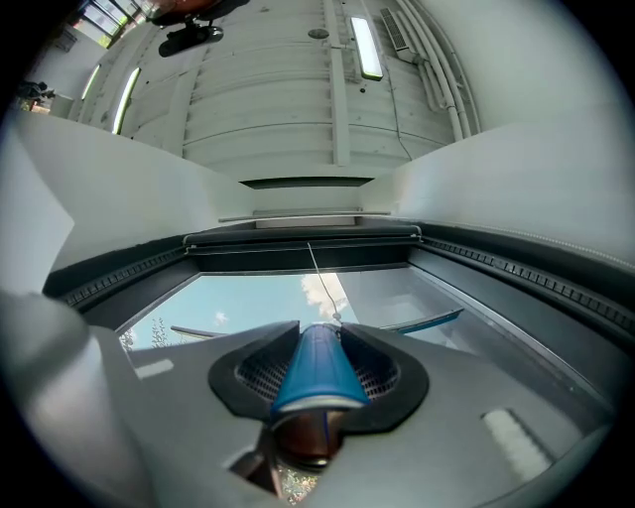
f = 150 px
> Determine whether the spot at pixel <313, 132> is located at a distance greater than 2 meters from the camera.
No
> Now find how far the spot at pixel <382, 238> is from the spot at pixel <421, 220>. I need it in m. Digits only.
0.199
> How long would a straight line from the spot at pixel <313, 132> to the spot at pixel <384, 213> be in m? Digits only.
1.159
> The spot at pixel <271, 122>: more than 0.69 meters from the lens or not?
Yes
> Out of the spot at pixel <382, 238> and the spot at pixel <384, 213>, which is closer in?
spot at pixel <382, 238>
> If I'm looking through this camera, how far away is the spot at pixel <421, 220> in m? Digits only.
0.437
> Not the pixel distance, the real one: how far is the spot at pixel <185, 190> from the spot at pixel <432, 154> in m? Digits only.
0.769
